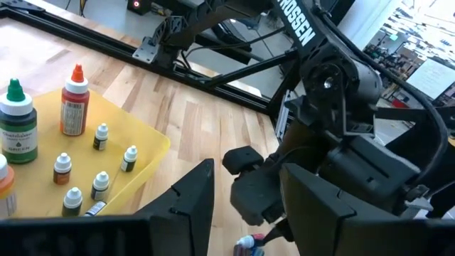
Which way, left or right, should you tell someone standing in front of the camera and facing it to turn so the white-capped vial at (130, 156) is straight ahead?
=> right
Seen by the camera, which item is not farther right, the dark food coloring bottle at (18, 113) or the white-capped vial?
=> the dark food coloring bottle
Does the dark food coloring bottle at (18, 113) appear somewhere other than left of the photo's centre?
=> no
